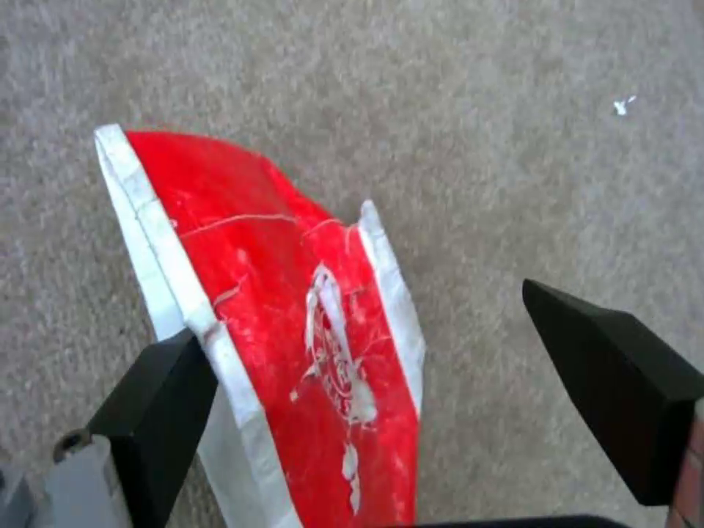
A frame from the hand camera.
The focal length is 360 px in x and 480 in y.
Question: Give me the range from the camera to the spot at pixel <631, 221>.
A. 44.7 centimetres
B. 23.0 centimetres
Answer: B. 23.0 centimetres

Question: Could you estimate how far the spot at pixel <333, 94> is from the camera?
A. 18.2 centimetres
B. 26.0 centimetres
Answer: A. 18.2 centimetres

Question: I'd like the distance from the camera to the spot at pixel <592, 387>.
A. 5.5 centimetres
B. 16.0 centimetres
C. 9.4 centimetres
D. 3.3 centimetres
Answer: C. 9.4 centimetres

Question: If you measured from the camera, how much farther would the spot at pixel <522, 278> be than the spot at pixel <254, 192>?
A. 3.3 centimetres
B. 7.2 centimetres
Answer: B. 7.2 centimetres

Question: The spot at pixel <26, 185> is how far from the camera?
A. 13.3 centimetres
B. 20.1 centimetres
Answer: A. 13.3 centimetres

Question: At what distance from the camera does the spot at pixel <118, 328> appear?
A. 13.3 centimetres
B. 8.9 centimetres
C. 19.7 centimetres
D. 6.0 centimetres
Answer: A. 13.3 centimetres

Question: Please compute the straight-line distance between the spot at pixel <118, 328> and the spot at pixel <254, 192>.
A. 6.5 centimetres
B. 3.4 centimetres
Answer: A. 6.5 centimetres

